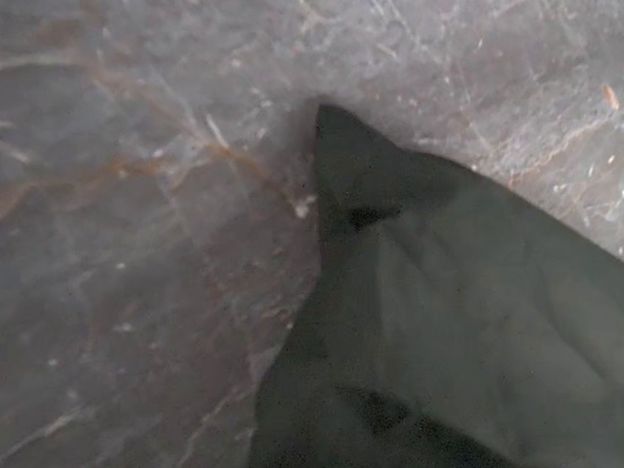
Measure the straight-line distance from the point at (236, 104) to the point at (474, 179). Measure in cm. No need to be exact. Say it as you would aloud. Five centimetres.
Measure the straight-line distance from the point at (516, 147) to the point at (10, 139). Measure in cm. No need to be exact. Say it as you would aloud. Ten centimetres.
Measure the straight-line distance from the point at (248, 454) to the point at (93, 383). Measure in cm. No need to be exact. Say it as you would aloud. Three centimetres.
please estimate depth for the point at (474, 179)
Measure in cm. No need to be exact. Say it as you would aloud. Ten centimetres.
camera to the point at (10, 139) distance pls
Measure in cm. No need to be exact. Say it as you would aloud. Nine centimetres.
What's the depth to the point at (236, 104) (cm)? No need to be exact. Say it as you would aloud. Ten centimetres.
What depth does the camera see the point at (248, 454) at (cm)? No need to be exact. Say it as you would aloud. Ten centimetres.
Would the point at (93, 383) be more than 5.1 centimetres from the camera in this shot? Yep.
